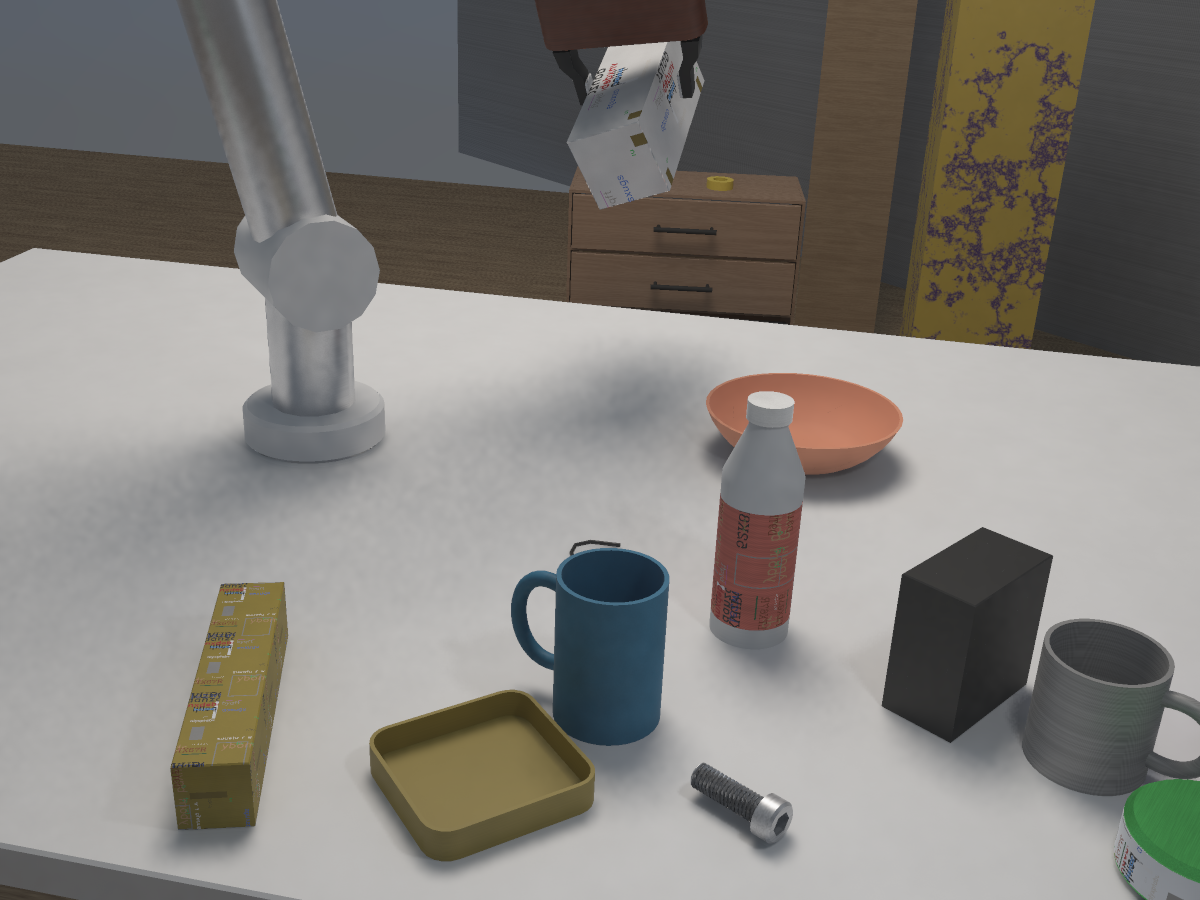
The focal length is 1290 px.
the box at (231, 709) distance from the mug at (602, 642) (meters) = 0.21
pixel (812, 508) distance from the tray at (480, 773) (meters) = 0.44
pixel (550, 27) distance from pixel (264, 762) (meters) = 0.70
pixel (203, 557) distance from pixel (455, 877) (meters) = 0.39
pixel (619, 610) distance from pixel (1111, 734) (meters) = 0.29
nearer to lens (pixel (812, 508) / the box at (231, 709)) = box at (231, 709)
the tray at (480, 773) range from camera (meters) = 0.75
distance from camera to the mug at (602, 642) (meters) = 0.75
